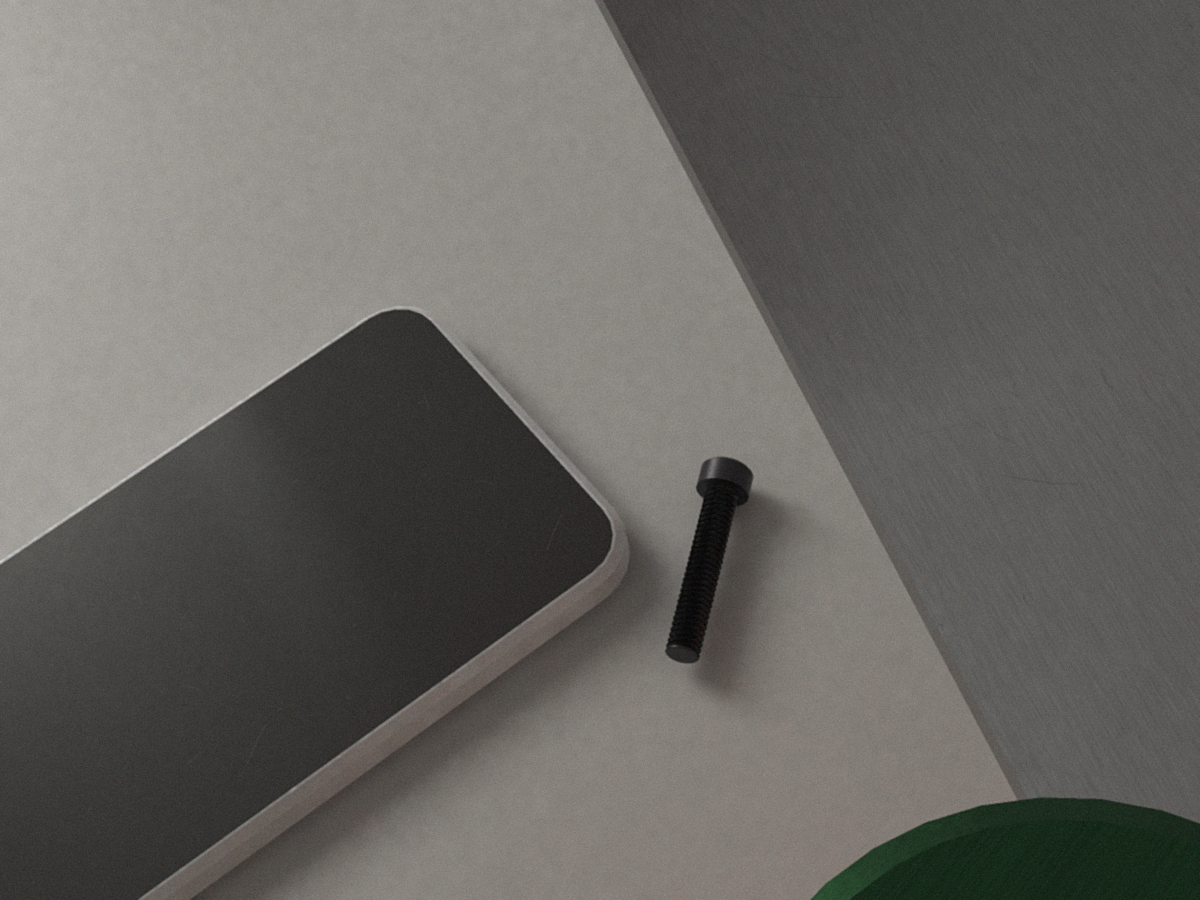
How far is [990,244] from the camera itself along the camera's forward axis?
1.55 meters

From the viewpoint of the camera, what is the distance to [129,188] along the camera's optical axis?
1.412 feet

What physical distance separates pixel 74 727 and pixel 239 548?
0.136 feet

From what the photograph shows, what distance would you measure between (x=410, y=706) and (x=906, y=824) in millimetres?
83

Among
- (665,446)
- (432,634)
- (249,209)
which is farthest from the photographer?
(249,209)

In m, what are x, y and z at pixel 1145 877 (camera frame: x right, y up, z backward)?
(0.050, -0.040, -0.194)

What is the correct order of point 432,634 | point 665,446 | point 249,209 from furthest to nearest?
1. point 249,209
2. point 665,446
3. point 432,634

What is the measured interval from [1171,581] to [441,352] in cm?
108.0

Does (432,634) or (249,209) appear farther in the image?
(249,209)

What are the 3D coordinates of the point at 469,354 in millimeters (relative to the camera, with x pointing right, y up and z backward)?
(-24, 18, -384)

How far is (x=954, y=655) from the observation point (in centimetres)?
137.5

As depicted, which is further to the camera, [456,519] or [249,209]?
[249,209]

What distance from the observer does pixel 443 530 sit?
0.36 m

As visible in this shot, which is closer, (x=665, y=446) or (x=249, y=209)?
(x=665, y=446)

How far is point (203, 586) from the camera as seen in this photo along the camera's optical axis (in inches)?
14.35

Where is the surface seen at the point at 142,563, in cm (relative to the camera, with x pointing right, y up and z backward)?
(-8.1, -2.0, -36.9)

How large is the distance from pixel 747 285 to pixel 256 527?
101mm

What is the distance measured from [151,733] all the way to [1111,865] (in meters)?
0.20

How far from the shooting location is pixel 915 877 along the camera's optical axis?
19.7 cm

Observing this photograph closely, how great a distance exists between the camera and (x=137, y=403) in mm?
399

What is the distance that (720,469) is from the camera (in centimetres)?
36.0

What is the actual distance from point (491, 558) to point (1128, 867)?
0.18 m

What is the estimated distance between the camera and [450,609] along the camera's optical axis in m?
0.35
